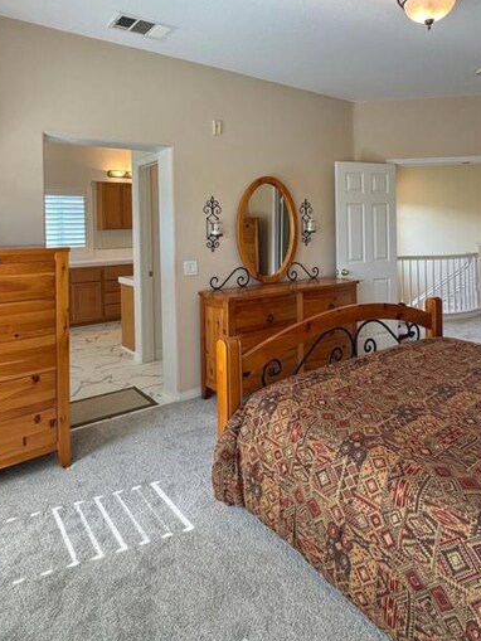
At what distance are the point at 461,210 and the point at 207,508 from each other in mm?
8525

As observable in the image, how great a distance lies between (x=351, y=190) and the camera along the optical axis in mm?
4713

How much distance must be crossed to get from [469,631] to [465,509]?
0.97 feet

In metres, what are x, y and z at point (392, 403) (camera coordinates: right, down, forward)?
(0.68, 0.34, 2.12)

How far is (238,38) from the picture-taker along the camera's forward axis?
3086mm

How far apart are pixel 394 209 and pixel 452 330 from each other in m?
2.35

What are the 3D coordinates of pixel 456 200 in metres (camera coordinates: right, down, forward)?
(4.43, -2.50, 8.92)

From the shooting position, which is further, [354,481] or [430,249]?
[430,249]

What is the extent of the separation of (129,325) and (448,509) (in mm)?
4493

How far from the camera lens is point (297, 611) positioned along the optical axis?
1.97 m

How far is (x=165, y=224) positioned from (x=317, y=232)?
1.75 m

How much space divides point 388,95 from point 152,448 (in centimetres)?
418

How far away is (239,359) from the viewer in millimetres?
2360

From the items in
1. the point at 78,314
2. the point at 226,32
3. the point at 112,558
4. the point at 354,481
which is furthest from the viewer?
the point at 78,314

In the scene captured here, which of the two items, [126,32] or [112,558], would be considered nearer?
[112,558]

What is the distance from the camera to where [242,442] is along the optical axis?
230cm

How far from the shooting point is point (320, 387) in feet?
7.53

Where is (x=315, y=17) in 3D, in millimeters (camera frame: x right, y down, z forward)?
(514, -2072, 2741)

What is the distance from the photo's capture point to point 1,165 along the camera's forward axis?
9.53 ft

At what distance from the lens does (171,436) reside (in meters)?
3.43

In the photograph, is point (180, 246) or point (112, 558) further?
point (180, 246)

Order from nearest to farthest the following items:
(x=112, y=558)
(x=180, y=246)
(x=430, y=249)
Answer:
(x=112, y=558) → (x=180, y=246) → (x=430, y=249)

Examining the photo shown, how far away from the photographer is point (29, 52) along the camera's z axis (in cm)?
286
